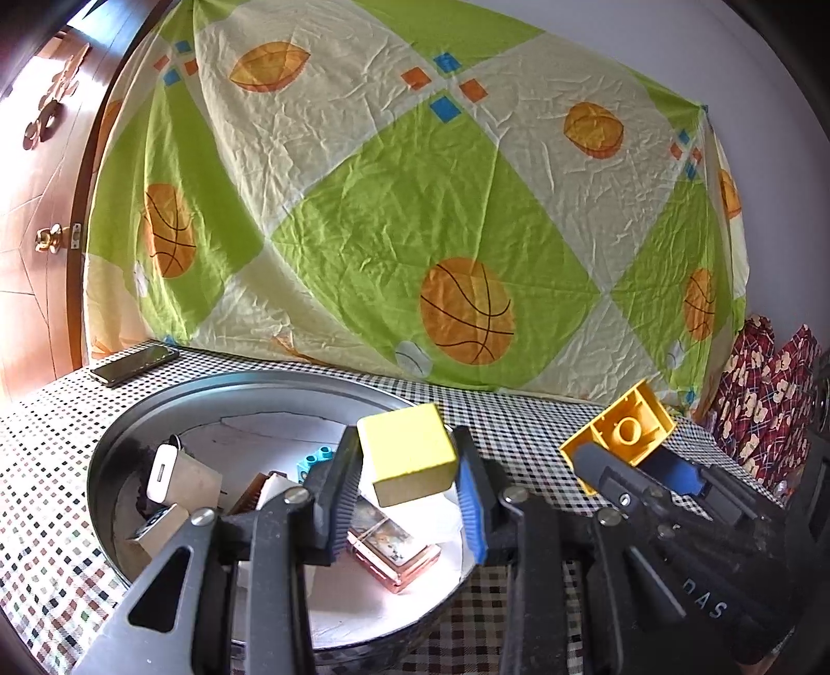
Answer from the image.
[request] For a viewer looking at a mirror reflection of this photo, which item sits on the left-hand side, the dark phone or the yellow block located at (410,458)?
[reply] the yellow block
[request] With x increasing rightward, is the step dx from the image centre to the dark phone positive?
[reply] no
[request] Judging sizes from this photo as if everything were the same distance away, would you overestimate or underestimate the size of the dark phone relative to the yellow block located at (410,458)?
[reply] underestimate
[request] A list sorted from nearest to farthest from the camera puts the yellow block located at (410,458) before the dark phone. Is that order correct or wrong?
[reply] correct
